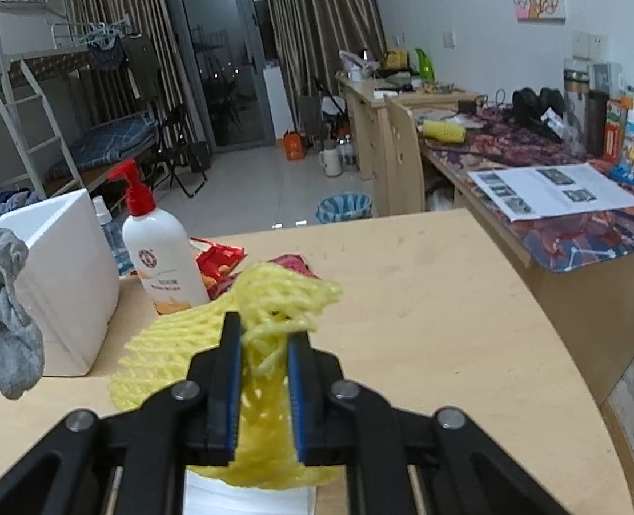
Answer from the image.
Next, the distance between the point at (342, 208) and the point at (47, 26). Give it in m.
3.70 m

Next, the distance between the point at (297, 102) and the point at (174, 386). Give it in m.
3.52 m

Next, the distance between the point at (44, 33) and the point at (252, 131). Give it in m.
2.69 m

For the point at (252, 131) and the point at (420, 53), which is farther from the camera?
the point at (252, 131)

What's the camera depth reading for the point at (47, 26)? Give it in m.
2.26 m

